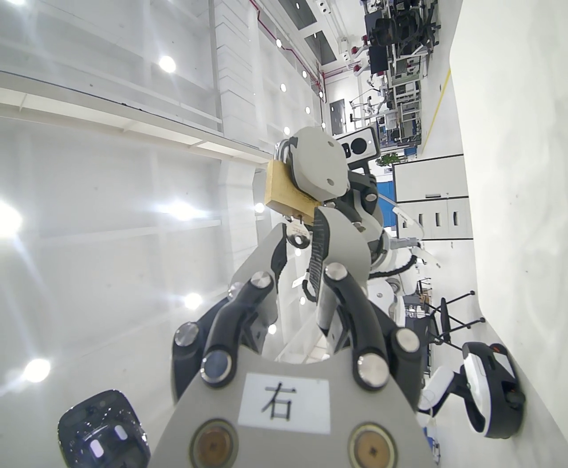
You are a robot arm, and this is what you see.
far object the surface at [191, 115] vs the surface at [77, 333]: the surface at [191, 115]
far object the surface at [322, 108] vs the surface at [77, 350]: the surface at [322, 108]
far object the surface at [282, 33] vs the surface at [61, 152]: the surface at [282, 33]
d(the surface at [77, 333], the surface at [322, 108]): 690 centimeters
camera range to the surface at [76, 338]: 204 centimeters
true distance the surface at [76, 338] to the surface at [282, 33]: 687 centimeters
